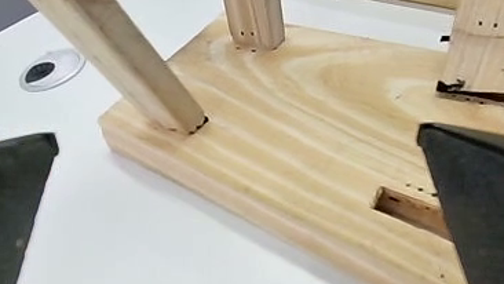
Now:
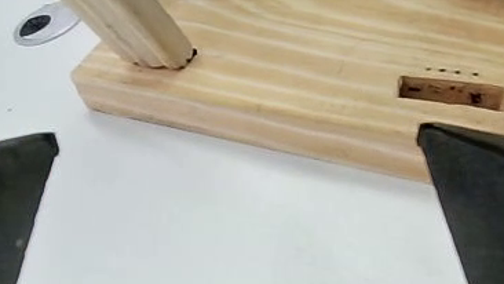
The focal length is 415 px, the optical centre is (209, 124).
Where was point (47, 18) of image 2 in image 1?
[51, 65]
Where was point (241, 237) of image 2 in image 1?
[233, 275]
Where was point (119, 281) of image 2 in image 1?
out of view
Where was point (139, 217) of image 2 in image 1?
[142, 256]
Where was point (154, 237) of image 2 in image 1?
[156, 275]
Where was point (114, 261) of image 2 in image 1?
out of view
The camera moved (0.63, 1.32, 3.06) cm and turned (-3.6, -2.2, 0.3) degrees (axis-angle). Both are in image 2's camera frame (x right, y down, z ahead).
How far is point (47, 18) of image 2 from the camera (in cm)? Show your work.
Same point in image 1: (51, 65)
Lens distortion: small
Without the rotation = (51, 65) rotated by (3.6, 2.2, -0.3) degrees = (67, 40)
Shift in y = 40 - 18 = 22 px
Pixels from centre = 40 - 124 = -84 px
Depth = (focal length · move down - pixels from centre · move ahead) / shift = (415 · 1.32 - (-84) · 3.06) / 22 = (547.8 - (-257.04)) / 22 = 804.84 / 22 = 36.6 cm
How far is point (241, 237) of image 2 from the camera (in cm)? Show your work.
Same point in image 1: (233, 275)
Lens distortion: small
Without the rotation = (233, 275) rotated by (3.6, 2.2, -0.3) degrees = (249, 246)
Shift in y = 246 - 237 = 9 px, too small to triangulate
Depth ≈ 18.5 cm
